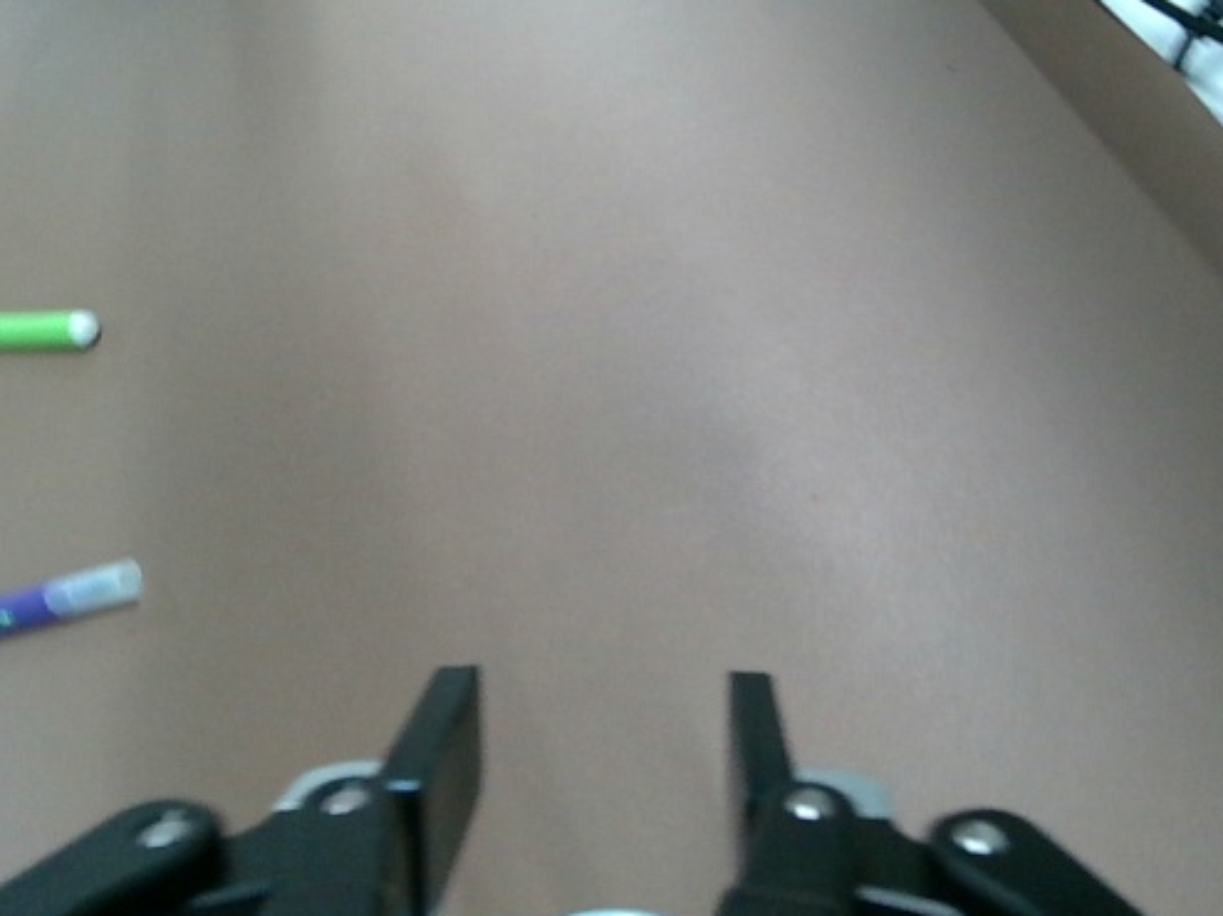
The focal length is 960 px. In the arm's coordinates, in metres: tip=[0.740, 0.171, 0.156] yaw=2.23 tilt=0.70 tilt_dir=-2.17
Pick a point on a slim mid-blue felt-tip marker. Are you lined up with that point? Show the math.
Slim mid-blue felt-tip marker: at (80, 595)
Where the gripper would land if lowered straight down: (763, 823)
Offset right in the image: about -0.278 m
Offset up in the image: about 0.097 m
Image right, in the arm's axes = (cos(yaw), sin(yaw)) = (cos(2.23), sin(2.23)) = (-0.612, 0.790)
Image up, in the arm's axes = (-sin(yaw), cos(yaw)) = (-0.790, -0.612)
Move = offset right * image right + offset up * image up = -0.278 * (-0.612, 0.790) + 0.097 * (-0.790, -0.612) = (0.094, -0.279) m
Goal = tip + move = (0.740, 0.171) + (0.094, -0.279) = (0.834, -0.108) m
Distance to move = sqrt(0.094^2 + (-0.279)^2) = 0.294 m
Lined up (within 0.02 m)? 0.294 >= 0.02, so no
